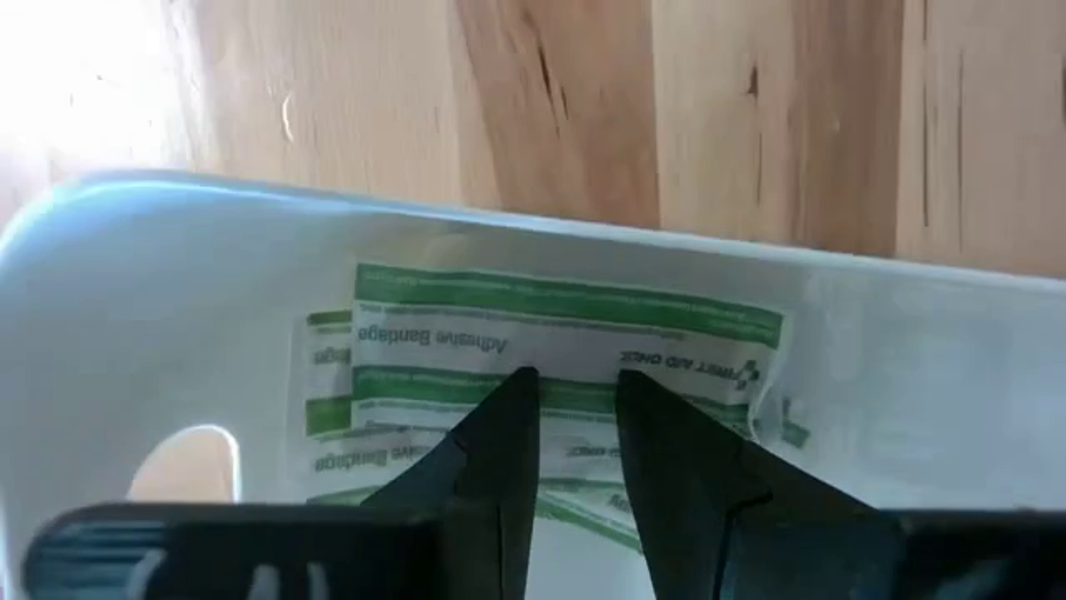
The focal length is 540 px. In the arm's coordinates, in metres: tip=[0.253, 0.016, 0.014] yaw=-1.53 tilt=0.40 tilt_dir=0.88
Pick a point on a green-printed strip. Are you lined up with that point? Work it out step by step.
Green-printed strip: at (387, 284)
Spot straight below the gripper: (591, 393)
Error right in the image ≈ -0.042 m
Error up in the image ≈ 0.023 m
Image right, in the arm's axes = (cos(yaw), sin(yaw)) = (cos(-1.53), sin(-1.53)) = (0.041, -0.999)
Image up, in the arm's axes = (-sin(yaw), cos(yaw)) = (0.999, 0.041)
Move = error right * image right + error up * image up = -0.042 * (0.041, -0.999) + 0.023 * (0.999, 0.041) = (0.021, 0.043) m
Target = tip + move = (0.253, 0.016) + (0.021, 0.043) = (0.274, 0.059) m
Length of the move = sqrt(0.021^2 + 0.043^2) = 0.048 m
Lined up (within 0.02 m)? 0.048 >= 0.02, so no
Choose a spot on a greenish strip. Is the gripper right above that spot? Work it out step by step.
Greenish strip: at (327, 410)
Spot straight below the gripper: (591, 393)
Error right in the image ≈ -0.060 m
Error up in the image ≈ -0.007 m
Image right, in the arm's axes = (cos(yaw), sin(yaw)) = (cos(-1.53), sin(-1.53)) = (0.041, -0.999)
Image up, in the arm's axes = (-sin(yaw), cos(yaw)) = (0.999, 0.041)
Move = error right * image right + error up * image up = -0.060 * (0.041, -0.999) + (-0.007) * (0.999, 0.041) = (-0.009, 0.060) m
Target = tip + move = (0.253, 0.016) + (-0.009, 0.060) = (0.244, 0.076) m
Length of the move = sqrt((-0.009)^2 + 0.060^2) = 0.061 m
Lined up (within 0.02 m)? 0.061 >= 0.02, so no
